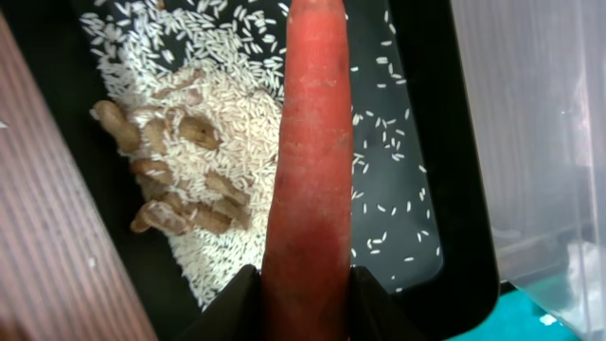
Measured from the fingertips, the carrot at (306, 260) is 0.7 in away.
